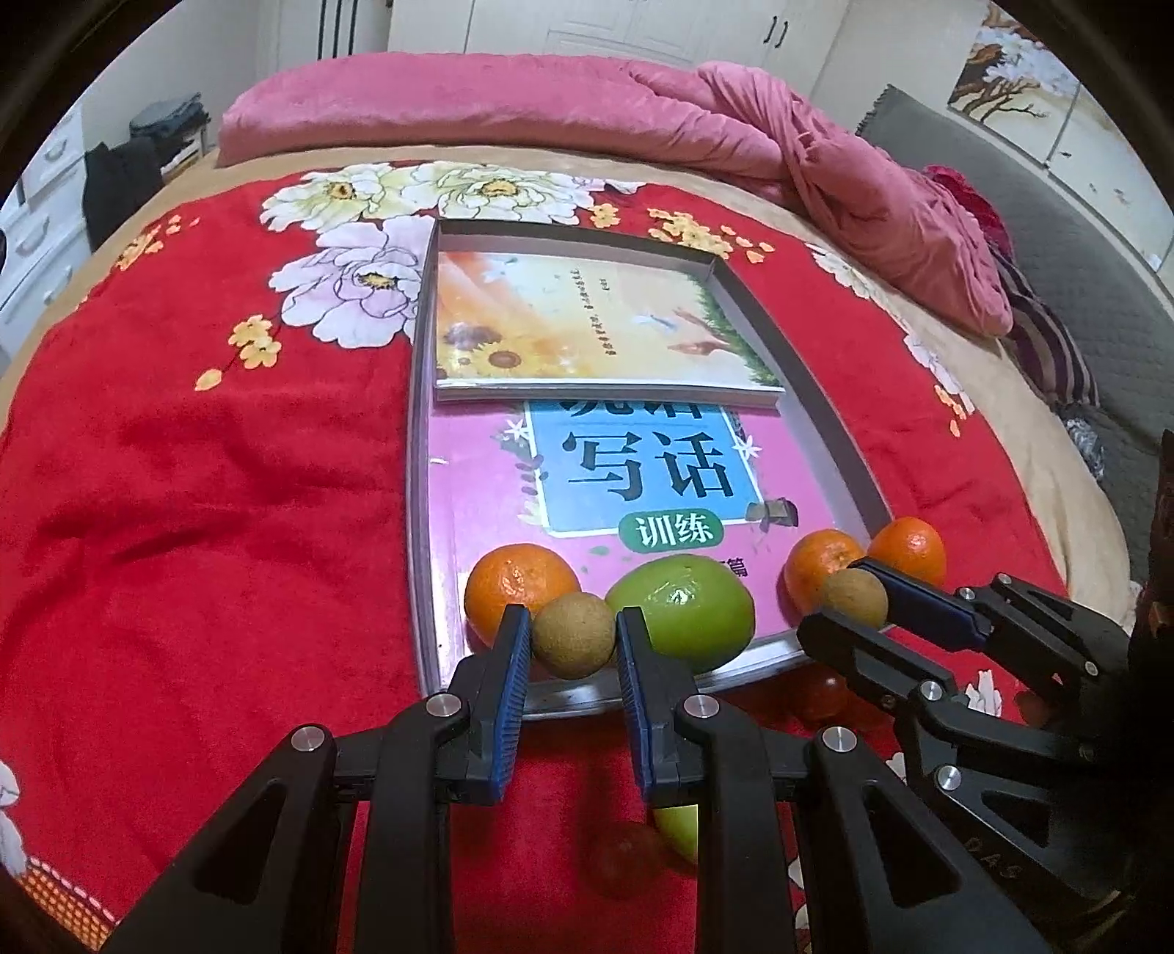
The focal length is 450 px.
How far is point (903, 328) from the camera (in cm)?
39.6
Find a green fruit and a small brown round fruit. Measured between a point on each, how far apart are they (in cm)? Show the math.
Green fruit: pixel (679, 830), depth ≈ 12.0 cm
Small brown round fruit: pixel (573, 639), depth ≈ 11.2 cm
Difference across the image ≈ 8.3 cm
Depth difference = 12.0 - 11.2 = 0.8 cm
Total distance = sqrt(difference across the image^2 + depth difference^2) = sqrt(8.3^2 + 0.8^2) = 8.3 cm
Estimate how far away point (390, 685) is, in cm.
13.9
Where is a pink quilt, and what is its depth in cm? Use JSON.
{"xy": [808, 162], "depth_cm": 48.2}
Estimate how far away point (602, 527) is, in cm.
19.1
